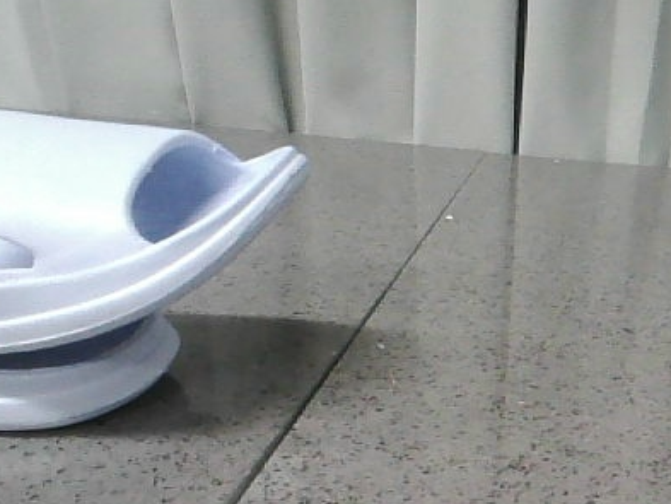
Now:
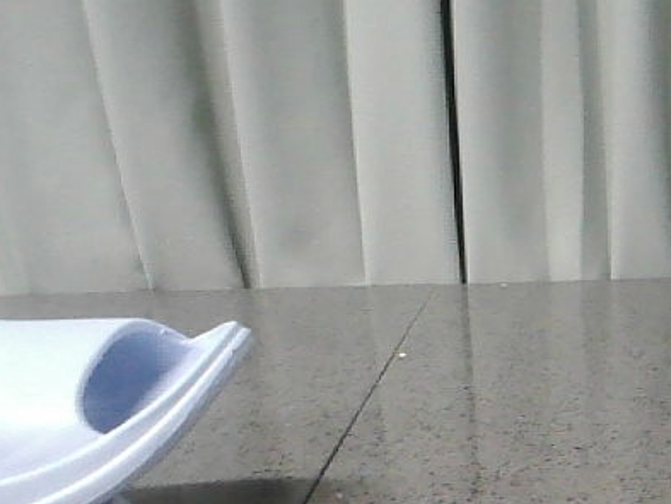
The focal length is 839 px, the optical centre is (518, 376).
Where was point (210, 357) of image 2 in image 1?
[263, 182]
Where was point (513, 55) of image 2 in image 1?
out of view
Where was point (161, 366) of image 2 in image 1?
[212, 185]
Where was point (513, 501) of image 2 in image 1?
[557, 372]
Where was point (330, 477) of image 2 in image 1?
[372, 327]
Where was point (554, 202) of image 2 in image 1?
[620, 77]
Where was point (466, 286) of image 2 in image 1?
[518, 157]
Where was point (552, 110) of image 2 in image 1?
out of view
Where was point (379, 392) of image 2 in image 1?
[424, 251]
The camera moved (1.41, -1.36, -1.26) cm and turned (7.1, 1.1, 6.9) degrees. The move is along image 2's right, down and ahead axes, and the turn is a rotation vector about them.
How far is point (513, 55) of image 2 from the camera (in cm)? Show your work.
Same point in image 1: out of view, so can't triangulate
Depth ≈ 68.9 cm
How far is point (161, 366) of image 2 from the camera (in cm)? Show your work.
Same point in image 1: (212, 185)
Lens distortion: small
Corrected for the turn = (212, 185) rotated by (-7.1, -1.1, -6.9) degrees = (185, 329)
Disparity in y = 329 - 366 = -37 px
Pixels from centre = 329 - 376 = -47 px
Depth = (focal length × move down - pixels from centre × move ahead) / disparity = (839 × (-1.36) - (-47) × (-1.26)) / (-37) = (-1141.04 - 59.22) / (-37) = -1200.26 / (-37) = 32.4 cm
